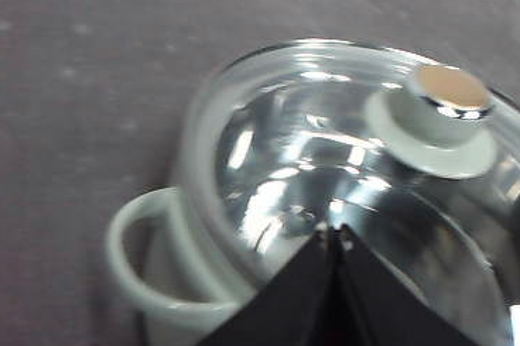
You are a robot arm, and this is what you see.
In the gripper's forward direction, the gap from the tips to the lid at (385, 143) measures 16.7 cm.
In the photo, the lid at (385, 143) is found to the right of the gripper.
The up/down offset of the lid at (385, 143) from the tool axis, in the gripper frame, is 4.7 cm down.
